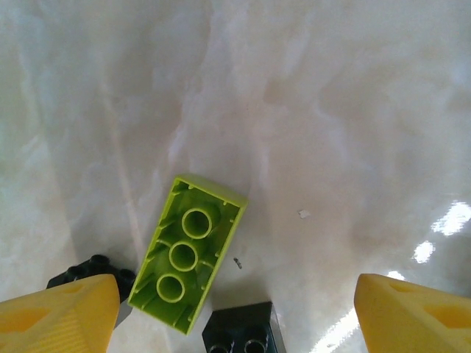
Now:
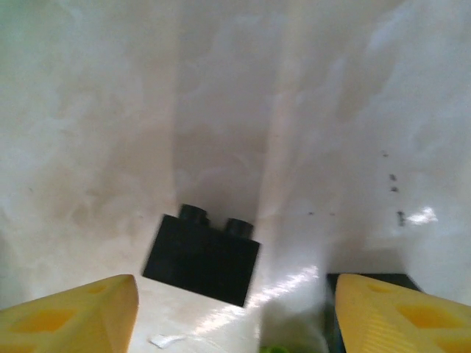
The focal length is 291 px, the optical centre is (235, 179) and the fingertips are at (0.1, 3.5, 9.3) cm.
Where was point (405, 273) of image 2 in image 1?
[270, 300]
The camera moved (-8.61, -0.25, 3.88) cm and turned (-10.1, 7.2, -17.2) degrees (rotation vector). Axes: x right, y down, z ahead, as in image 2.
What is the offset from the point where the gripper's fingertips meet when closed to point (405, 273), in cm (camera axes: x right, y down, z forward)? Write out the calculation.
Match in image 1: (270, 300)
Lens distortion: small
Without the rotation = (270, 300) rotated by (10.1, -7.2, 17.2) degrees = (205, 243)
Parallax in x = 205 - 405 = -200 px
Pixels from centre = 205 - 235 = -30 px
Depth = (focal length * move right - pixels from centre * move ahead) / parallax = (291 * (-8.61) - (-30) * 3.88) / (-200) = (-2505.51 - (-116.4)) / (-200) = -2389.11 / (-200) = 11.9 cm
Right of the camera ≈ 7.1 cm
Down from the camera ≈ 3.9 cm
From the fingertips = (right, down, depth) - fingertips = (7.1, 3.9, 11.9) - (0.1, 3.5, 9.3) = (7.0, 0.4, 2.6) cm
Between the fingers? no
